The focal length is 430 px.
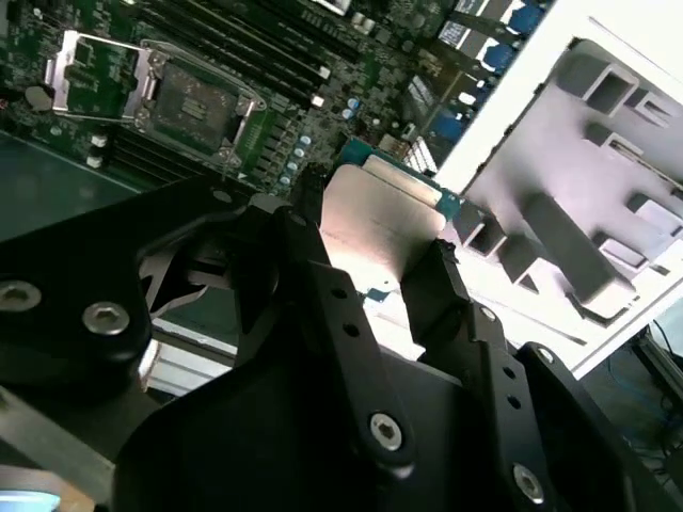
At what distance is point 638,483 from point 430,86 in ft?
0.782

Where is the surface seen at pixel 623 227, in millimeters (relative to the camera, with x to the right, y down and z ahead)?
(280, -26, 414)

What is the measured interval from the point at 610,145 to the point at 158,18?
14.56 inches

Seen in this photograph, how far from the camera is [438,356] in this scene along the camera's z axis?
11.5 cm

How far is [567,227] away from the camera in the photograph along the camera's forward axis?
0.351 m

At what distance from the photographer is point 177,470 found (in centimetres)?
5.1

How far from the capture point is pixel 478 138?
204mm

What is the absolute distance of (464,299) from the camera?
0.125m

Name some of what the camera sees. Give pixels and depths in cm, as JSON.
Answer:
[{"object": "cpu", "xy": [379, 213], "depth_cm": 14.2}, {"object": "socket", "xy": [193, 101], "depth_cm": 34.0}]

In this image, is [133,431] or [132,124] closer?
[133,431]

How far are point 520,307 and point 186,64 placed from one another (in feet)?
1.363

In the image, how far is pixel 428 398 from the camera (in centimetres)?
8.1

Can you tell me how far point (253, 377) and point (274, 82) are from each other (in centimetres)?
30.8

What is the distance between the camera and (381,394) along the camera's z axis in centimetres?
6.7

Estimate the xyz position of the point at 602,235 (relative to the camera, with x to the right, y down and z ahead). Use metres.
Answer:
(0.261, -0.019, 0.418)

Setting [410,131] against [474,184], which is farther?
[474,184]

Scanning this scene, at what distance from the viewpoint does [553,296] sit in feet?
1.535

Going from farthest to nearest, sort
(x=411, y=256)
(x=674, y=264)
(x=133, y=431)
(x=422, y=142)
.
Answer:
(x=674, y=264), (x=422, y=142), (x=411, y=256), (x=133, y=431)
